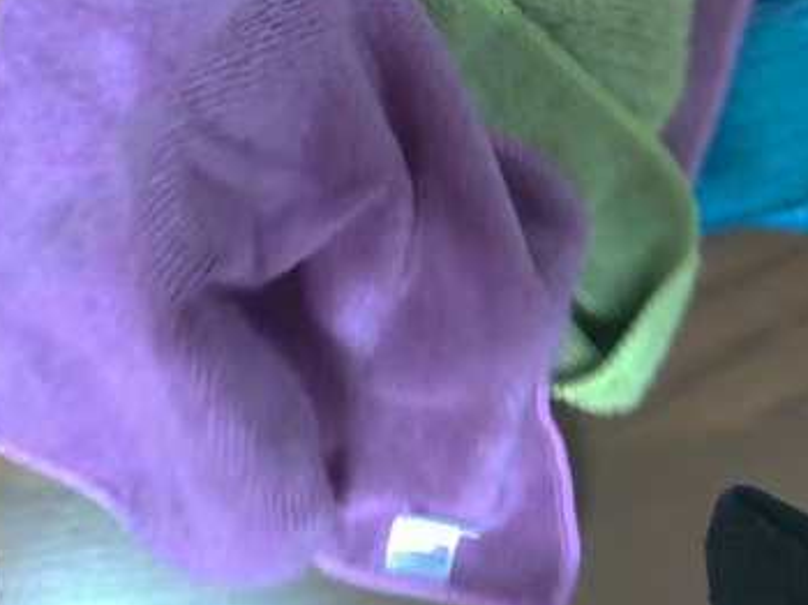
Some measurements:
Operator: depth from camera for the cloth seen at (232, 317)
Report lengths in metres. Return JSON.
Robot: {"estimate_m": 0.161}
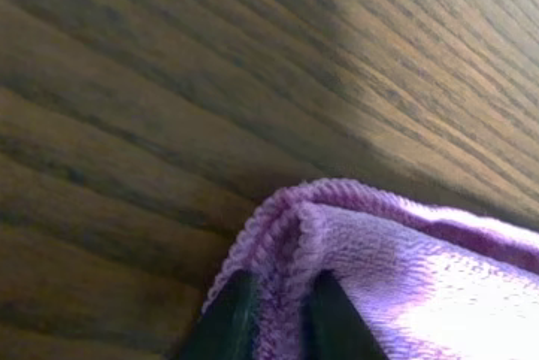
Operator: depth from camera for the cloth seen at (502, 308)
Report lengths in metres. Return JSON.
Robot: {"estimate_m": 0.143}
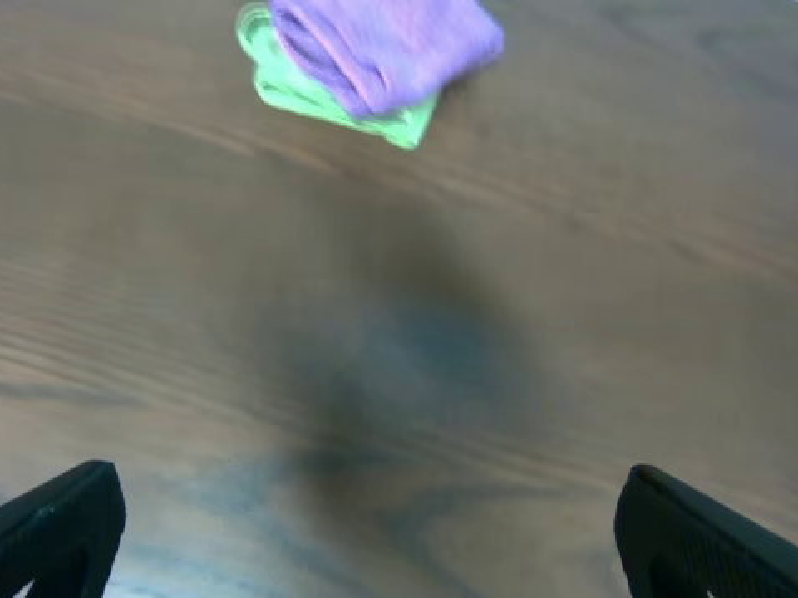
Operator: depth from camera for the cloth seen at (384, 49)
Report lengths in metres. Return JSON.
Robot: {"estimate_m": 0.353}
